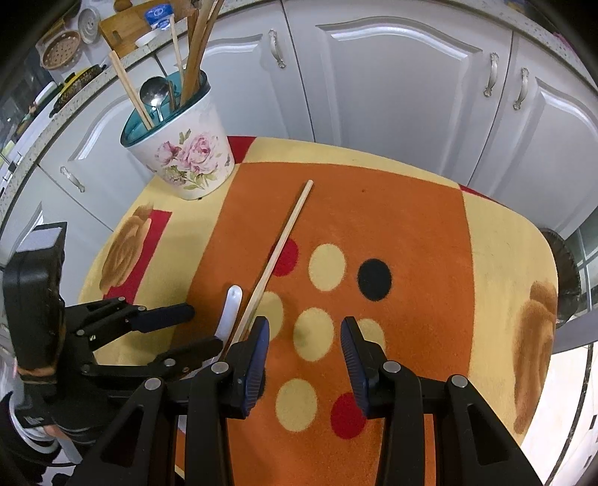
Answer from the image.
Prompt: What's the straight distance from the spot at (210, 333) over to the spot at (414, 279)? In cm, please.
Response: 17.6cm

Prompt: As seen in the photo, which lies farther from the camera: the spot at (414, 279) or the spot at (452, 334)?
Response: The spot at (414, 279)

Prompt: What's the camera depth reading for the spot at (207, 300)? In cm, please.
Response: 19.6cm

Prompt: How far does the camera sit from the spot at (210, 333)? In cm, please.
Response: 18.2cm

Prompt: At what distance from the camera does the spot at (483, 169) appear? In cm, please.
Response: 40.1cm

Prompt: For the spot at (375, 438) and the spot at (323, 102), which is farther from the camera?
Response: The spot at (323, 102)

